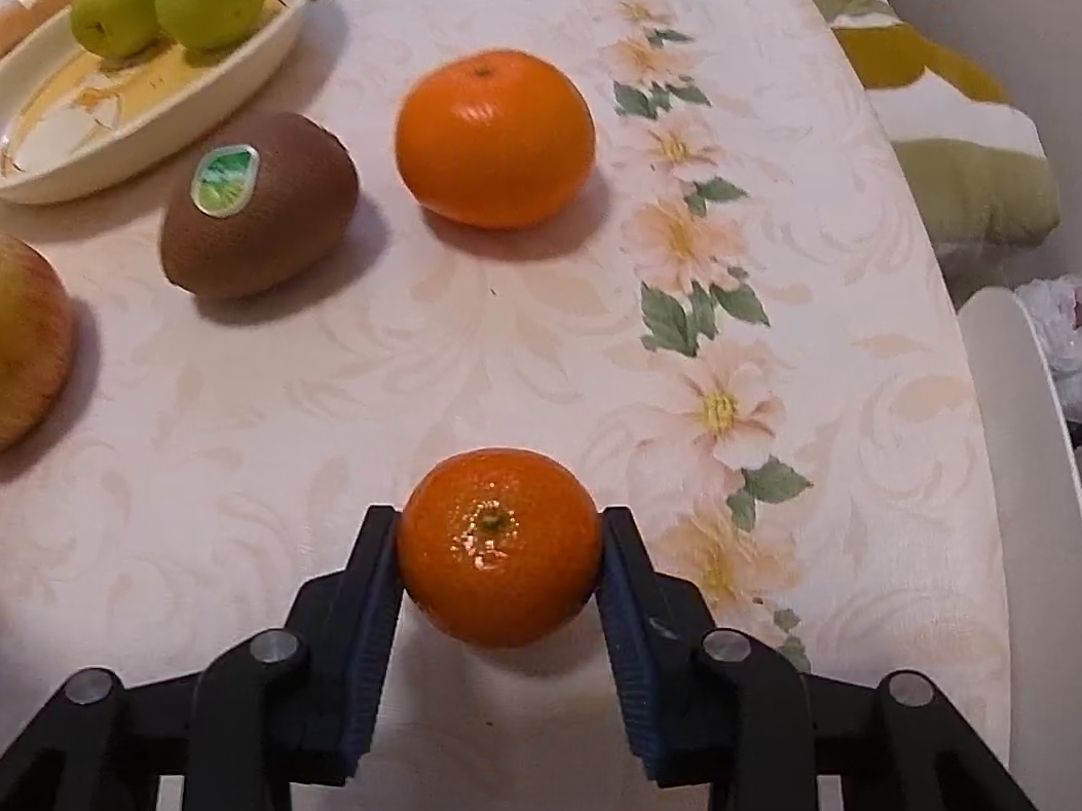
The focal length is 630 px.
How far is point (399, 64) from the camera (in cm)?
23.9
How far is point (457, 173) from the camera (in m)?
0.163
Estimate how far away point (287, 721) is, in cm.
6.5
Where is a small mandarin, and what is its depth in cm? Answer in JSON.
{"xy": [499, 558], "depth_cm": 10.2}
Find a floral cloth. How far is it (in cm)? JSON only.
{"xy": [710, 304], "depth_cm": 17.0}
